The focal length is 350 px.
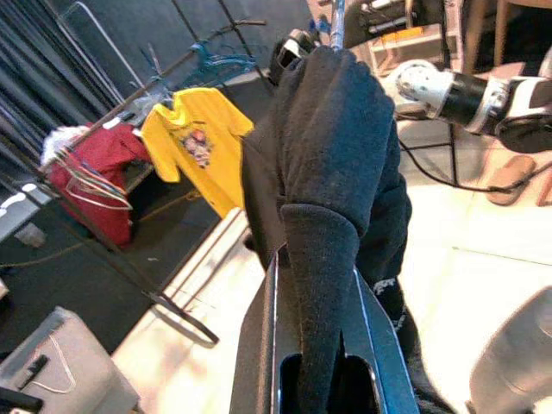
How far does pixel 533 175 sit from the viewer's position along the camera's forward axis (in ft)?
4.09

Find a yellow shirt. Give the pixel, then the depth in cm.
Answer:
(194,147), 132.9 cm

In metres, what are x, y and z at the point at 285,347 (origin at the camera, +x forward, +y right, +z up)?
(0.065, 0.001, -0.026)

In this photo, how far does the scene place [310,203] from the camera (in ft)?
0.27

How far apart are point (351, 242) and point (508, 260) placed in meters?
1.24

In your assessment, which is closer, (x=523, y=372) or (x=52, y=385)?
(x=523, y=372)

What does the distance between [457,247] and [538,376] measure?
832 millimetres

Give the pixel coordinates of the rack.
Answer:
(177, 63)

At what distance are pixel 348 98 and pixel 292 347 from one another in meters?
0.07

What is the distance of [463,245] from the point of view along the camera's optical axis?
117.6cm

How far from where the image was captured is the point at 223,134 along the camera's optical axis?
130.2 centimetres

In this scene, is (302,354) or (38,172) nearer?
(302,354)

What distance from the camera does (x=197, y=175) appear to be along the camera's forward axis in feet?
4.69

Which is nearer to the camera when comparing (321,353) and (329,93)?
(321,353)

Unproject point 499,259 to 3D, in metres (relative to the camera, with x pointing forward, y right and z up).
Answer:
(1.097, 0.696, -0.166)

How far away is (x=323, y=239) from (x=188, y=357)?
4.487 ft

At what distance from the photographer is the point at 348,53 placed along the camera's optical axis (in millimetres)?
127

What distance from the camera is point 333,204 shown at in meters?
0.08

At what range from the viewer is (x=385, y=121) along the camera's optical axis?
0.11 metres
